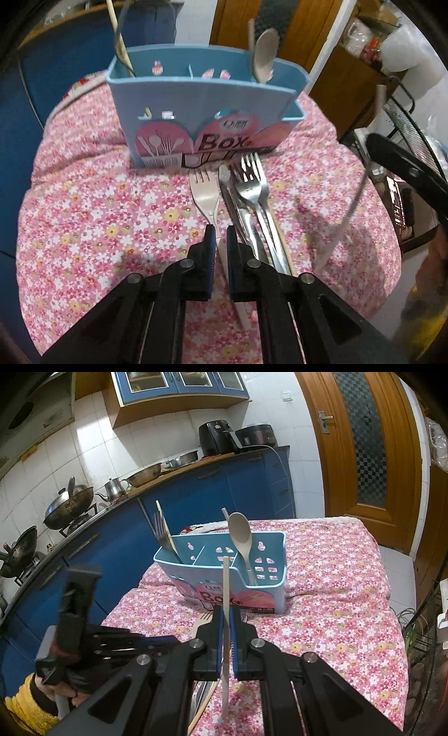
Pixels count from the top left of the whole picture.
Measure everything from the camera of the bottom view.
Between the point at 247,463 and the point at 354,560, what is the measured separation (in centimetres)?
89.3

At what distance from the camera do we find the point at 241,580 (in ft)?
0.665

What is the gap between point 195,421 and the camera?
104.2 centimetres

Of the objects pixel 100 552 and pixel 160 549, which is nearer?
pixel 160 549

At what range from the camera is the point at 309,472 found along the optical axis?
1.150m

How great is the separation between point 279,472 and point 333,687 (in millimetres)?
1395

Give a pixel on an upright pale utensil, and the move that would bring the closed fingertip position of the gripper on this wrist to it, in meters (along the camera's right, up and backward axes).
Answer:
(226, 579), offset (0.000, 0.028, 0.013)

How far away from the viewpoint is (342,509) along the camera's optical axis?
108.7 cm

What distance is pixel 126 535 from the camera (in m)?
0.591

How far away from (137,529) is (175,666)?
2.212 ft

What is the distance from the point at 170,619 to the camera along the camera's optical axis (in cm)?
28.5

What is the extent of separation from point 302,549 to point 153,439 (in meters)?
1.240

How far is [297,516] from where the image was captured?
1493 millimetres

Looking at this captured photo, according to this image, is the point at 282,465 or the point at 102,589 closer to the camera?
the point at 102,589

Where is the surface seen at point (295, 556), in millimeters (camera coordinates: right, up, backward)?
(142, 22, -324)

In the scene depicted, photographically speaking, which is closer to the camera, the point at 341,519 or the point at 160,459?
the point at 341,519

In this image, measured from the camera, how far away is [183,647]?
75 mm

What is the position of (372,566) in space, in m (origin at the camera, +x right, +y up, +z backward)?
(0.278, 0.000, -0.234)
